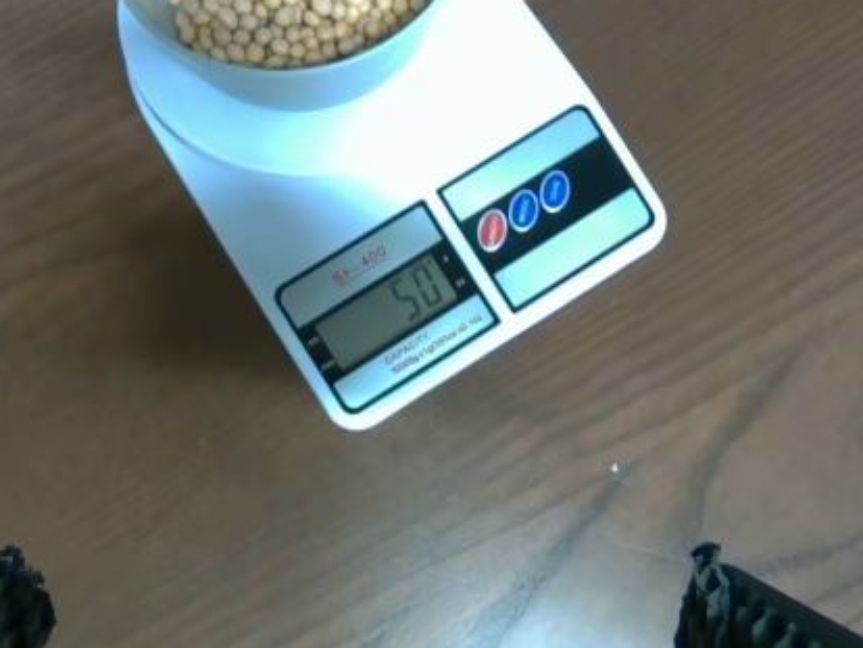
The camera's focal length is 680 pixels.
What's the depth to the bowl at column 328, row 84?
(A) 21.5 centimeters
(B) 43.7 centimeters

A

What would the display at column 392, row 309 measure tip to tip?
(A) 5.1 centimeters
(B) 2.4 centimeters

A

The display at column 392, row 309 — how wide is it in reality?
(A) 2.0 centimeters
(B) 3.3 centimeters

A

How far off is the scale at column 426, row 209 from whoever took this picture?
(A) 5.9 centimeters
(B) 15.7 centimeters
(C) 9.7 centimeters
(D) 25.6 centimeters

D

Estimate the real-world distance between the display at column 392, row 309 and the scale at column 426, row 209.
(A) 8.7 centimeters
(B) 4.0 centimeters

B

